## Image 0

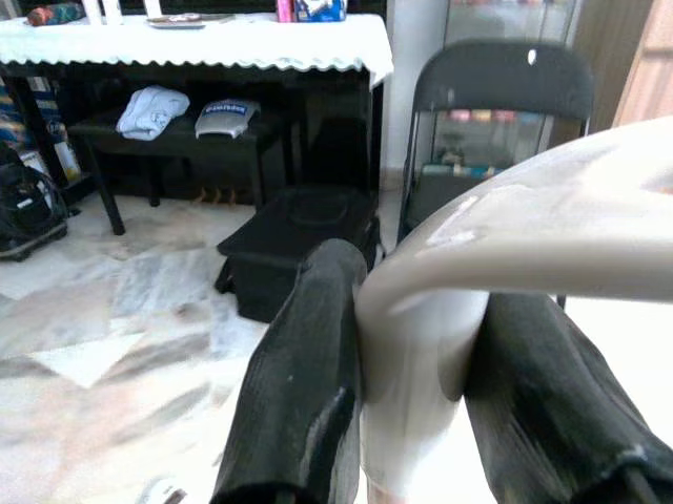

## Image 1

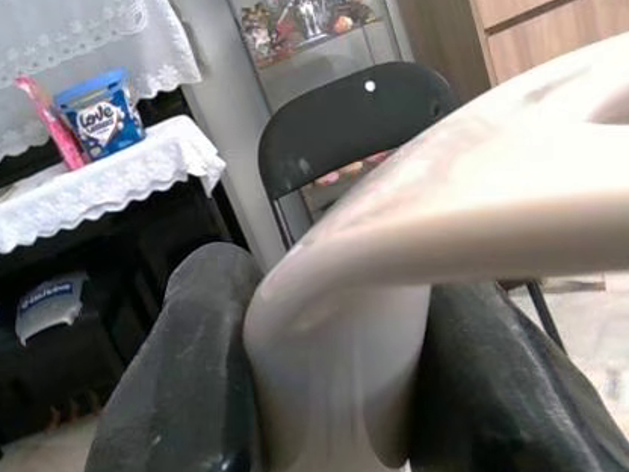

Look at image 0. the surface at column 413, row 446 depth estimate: 0.086 m
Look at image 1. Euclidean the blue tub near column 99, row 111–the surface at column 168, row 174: 0.209 m
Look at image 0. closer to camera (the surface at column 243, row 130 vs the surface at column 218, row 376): The surface at column 218, row 376
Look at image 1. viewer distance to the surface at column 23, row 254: 1.295 m
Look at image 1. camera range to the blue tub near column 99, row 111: 1.286 m
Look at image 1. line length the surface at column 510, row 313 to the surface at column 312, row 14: 1.631 m
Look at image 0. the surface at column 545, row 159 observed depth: 0.064 m
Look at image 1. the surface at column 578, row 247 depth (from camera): 0.069 m
